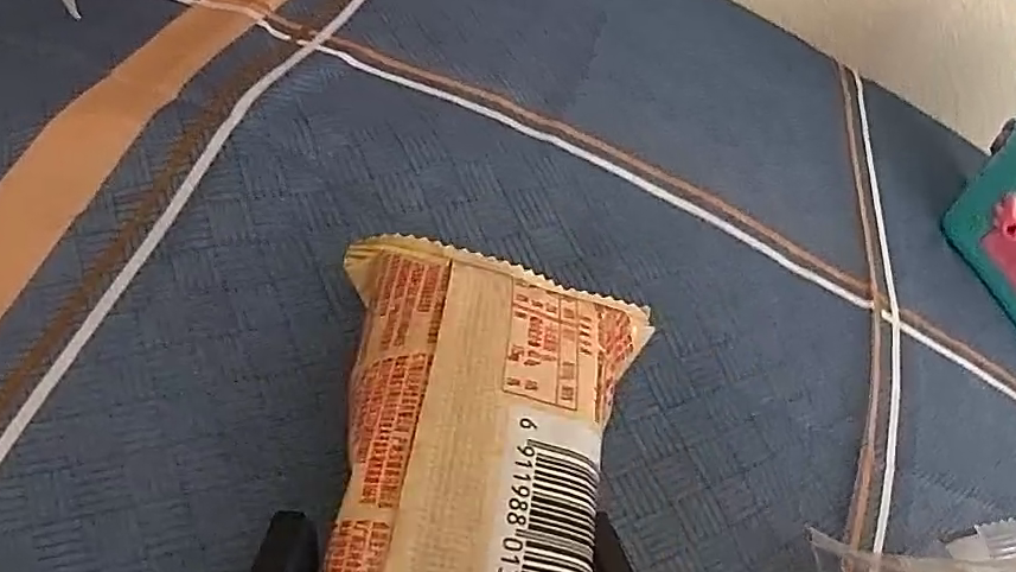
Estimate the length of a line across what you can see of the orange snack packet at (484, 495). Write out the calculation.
Physical size ~ 3.6 cm
Opposite edges: (347, 477), (595, 511)
Apparent size = sqrt((595 - 347)**2 + (511 - 477)**2) = 250 px
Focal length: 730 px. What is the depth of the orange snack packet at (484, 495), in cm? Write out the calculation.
Distance from the camera = focal length * physical size / apparent size = 730 * 3.6 / 250 = 10.5 cm
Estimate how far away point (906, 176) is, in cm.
25.2
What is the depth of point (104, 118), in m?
0.17
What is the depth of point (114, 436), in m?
0.13
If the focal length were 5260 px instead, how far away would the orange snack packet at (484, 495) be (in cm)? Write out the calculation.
Distance from the camera = focal length * physical size / apparent size = 5260 * 3.6 / 250 = 75.7 cm
